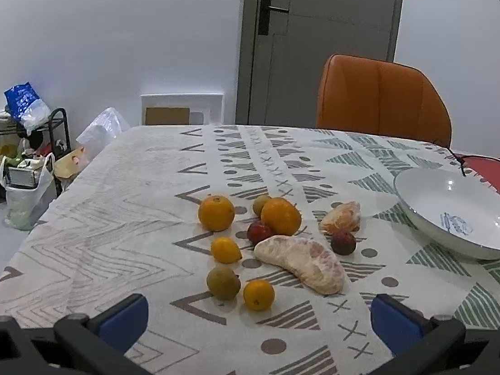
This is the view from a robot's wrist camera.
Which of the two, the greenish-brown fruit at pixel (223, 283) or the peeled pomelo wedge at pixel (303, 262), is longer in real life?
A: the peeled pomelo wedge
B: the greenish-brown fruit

A

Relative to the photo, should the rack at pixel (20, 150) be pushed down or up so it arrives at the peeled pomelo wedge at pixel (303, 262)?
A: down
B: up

A

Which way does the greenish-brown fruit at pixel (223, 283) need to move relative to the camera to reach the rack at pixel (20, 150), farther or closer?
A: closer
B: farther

B

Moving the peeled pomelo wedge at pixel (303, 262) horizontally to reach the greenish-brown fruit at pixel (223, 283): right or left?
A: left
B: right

A

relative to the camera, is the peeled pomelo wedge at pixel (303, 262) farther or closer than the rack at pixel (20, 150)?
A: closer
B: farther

A

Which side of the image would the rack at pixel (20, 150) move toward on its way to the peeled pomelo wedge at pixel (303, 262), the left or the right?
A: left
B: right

B

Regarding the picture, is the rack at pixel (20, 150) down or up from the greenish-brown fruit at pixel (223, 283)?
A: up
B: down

A

